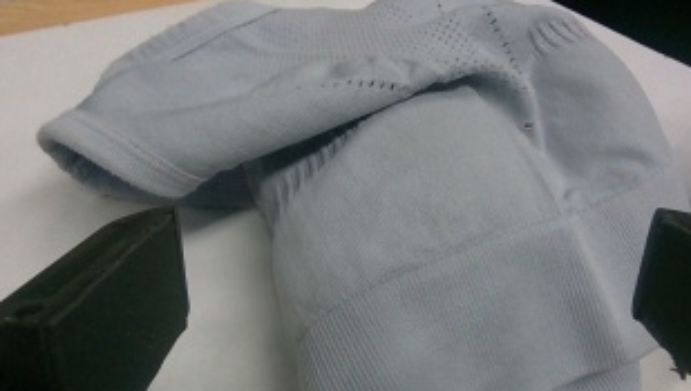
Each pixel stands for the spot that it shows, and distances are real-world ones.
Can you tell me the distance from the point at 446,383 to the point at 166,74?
0.161 metres

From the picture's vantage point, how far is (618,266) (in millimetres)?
173

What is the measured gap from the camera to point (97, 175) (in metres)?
0.192

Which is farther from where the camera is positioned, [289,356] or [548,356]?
[289,356]

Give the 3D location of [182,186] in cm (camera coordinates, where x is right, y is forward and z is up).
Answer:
(-5.6, 17.0, 0.3)

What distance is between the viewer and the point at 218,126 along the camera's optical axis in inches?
6.55

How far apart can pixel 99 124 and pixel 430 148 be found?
113mm

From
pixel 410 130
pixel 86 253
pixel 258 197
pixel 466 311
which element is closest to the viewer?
pixel 86 253

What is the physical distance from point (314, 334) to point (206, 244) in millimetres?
85

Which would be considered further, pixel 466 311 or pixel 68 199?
pixel 68 199

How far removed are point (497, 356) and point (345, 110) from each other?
3.83 inches

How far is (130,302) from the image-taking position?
7.2cm

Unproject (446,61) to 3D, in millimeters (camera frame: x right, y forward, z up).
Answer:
(39, 188, 52)

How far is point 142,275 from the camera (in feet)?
0.245

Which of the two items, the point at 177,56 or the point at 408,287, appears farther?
the point at 177,56

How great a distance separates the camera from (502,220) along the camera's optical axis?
16.1 centimetres

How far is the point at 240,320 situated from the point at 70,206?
9.6 cm

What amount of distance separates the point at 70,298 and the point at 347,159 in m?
0.122

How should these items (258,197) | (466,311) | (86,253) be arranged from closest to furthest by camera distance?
(86,253) → (466,311) → (258,197)

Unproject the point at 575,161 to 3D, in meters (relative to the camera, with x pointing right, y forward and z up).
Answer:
(0.097, 0.201, 0.014)

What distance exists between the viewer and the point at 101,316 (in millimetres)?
67

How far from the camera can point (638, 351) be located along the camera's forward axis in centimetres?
16.0

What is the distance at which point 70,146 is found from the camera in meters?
0.166
